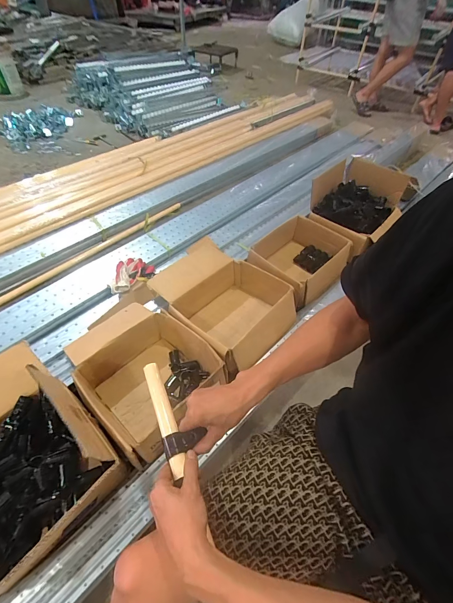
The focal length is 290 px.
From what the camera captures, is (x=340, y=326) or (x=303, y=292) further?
(x=303, y=292)

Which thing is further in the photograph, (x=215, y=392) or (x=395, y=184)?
(x=395, y=184)

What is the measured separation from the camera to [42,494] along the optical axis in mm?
646

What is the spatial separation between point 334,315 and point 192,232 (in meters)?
1.02

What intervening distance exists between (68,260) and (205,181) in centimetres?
87.9

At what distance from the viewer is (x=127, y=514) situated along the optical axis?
646 mm

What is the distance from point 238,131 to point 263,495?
2280 mm

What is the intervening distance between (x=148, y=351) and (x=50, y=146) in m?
1.80

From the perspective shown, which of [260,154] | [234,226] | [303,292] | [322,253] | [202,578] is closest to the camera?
[202,578]

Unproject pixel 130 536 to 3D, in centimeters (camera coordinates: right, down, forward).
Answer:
(-20.4, 50.0, 62.1)

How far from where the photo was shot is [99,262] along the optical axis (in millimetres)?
1226

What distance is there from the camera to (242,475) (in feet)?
1.42

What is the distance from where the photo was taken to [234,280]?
3.761 feet

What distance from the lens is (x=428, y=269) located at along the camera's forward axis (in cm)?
27.0

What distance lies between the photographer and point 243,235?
1.40 meters

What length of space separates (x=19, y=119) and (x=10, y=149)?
1.014ft

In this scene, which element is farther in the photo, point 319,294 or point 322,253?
point 322,253

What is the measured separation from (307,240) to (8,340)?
47.23 inches

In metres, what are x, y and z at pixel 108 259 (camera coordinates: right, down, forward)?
(-0.504, -0.180, 1.248)

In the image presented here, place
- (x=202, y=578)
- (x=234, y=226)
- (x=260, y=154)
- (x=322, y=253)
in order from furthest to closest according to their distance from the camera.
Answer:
(x=260, y=154), (x=234, y=226), (x=322, y=253), (x=202, y=578)

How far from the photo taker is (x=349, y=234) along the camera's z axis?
3.989 feet

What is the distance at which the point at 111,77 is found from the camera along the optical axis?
7.453 ft

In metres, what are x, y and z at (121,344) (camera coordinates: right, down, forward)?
(-0.319, 0.130, 0.885)
